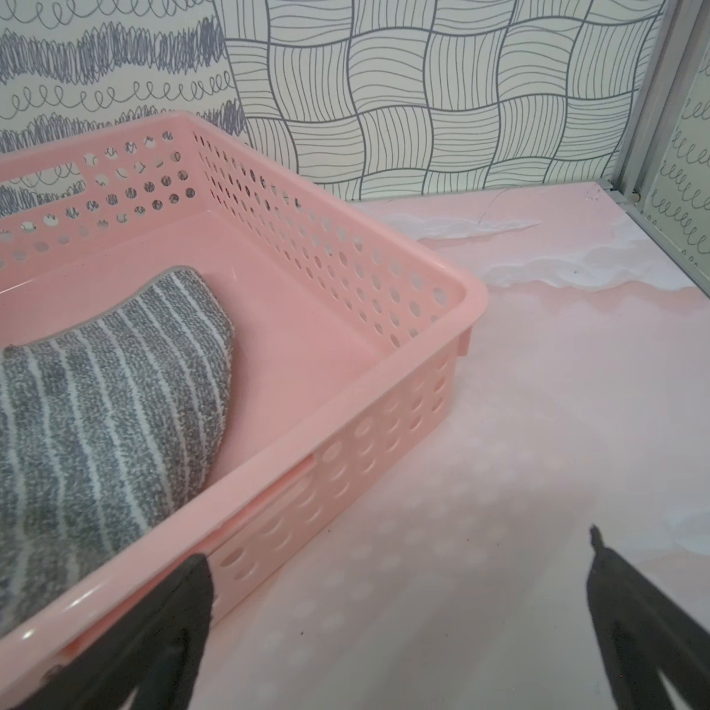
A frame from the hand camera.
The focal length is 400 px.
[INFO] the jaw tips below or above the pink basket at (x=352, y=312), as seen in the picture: below
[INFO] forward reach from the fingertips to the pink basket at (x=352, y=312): 7.0 inches
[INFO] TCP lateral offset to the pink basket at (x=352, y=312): left by 1.2 inches
